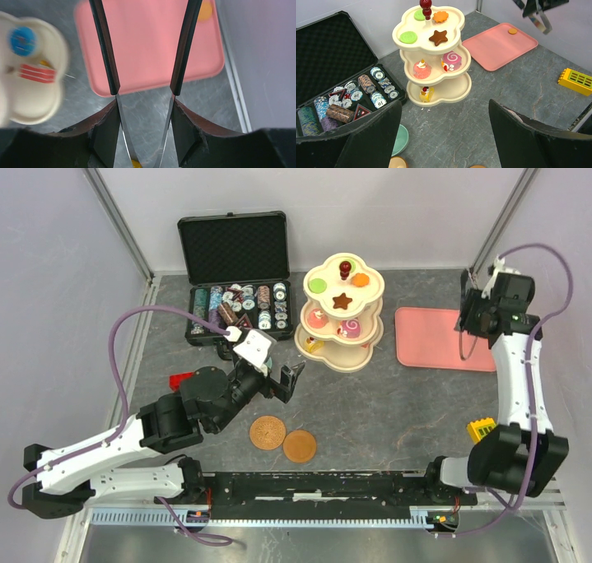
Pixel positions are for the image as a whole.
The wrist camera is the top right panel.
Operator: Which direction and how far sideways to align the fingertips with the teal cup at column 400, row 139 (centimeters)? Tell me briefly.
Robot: I'd say 13.9 cm to the left.
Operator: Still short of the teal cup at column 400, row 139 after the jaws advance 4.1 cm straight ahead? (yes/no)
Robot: Yes
